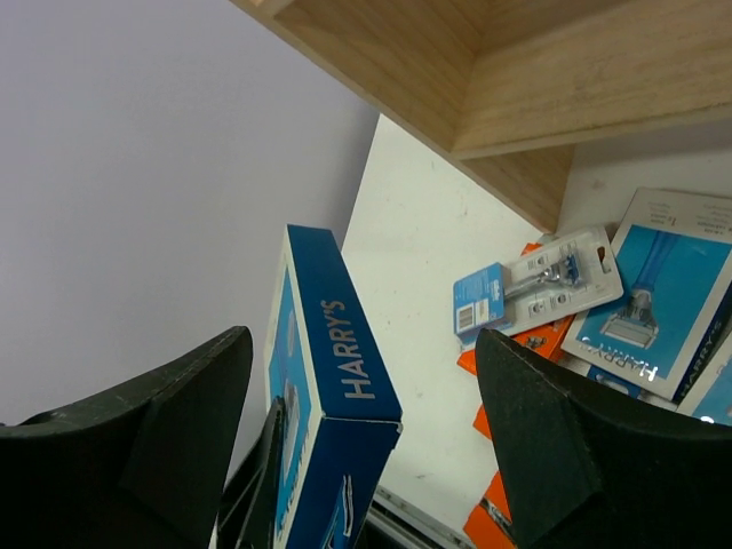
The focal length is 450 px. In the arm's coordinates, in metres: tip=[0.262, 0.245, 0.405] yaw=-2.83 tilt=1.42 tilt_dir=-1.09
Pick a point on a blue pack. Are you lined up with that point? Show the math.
Blue pack: pixel (663, 286)
Spot straight below the gripper: (706, 437)
Offset right in the picture ≈ 0.013 m (measured parallel to the ground, though from here the point appears left of the landing spot)
Offset up in the picture ≈ 0.130 m
Picture right, in the arm's axes = (cos(yaw), sin(yaw)) = (cos(-2.83), sin(-2.83)) = (-0.952, -0.307)
Picture up, in the arm's axes = (-sin(yaw), cos(yaw)) = (0.307, -0.952)
Move = offset right × picture right + offset up × picture up = 0.013 × (-0.952, -0.307) + 0.130 × (0.307, -0.952) = (0.028, -0.128) m
New position = tip + move = (0.262, 0.245) + (0.028, -0.128) = (0.290, 0.117) m
Distance to move = √(0.028² + (-0.128)²) = 0.131 m
Lined up (within 0.02 m)? 0.131 ≥ 0.02, so no
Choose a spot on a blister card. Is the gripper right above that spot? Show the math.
Blister card: pixel (538, 286)
Spot straight below the gripper: (706, 437)
Offset right in the picture ≈ -0.102 m
Offset up in the picture ≈ 0.166 m
Picture right, in the arm's axes = (cos(yaw), sin(yaw)) = (cos(-2.83), sin(-2.83)) = (-0.952, -0.307)
Picture up, in the arm's axes = (-sin(yaw), cos(yaw)) = (0.307, -0.952)
Move = offset right × picture right + offset up × picture up = -0.102 × (-0.952, -0.307) + 0.166 × (0.307, -0.952) = (0.148, -0.127) m
New position = tip + move = (0.262, 0.245) + (0.148, -0.127) = (0.410, 0.118) m
Distance to move = √(0.148² + (-0.127)²) = 0.195 m
Lined up (within 0.02 m)? 0.195 ≥ 0.02, so no
